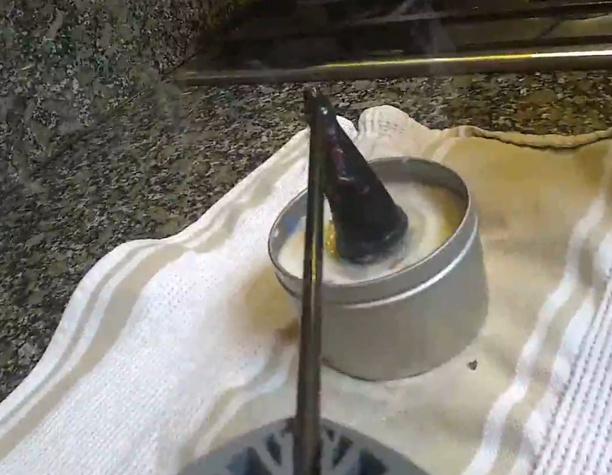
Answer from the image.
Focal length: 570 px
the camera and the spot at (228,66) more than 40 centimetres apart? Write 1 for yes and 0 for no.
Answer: 1
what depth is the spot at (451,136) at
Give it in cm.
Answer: That's 33.5 centimetres.
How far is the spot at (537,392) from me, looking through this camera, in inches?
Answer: Around 7.4 inches.
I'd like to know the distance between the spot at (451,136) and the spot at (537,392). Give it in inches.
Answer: About 7.3 inches, straight-line.
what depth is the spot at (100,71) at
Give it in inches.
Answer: The spot at (100,71) sits about 22.9 inches away.
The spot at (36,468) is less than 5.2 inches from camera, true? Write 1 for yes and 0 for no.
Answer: 0
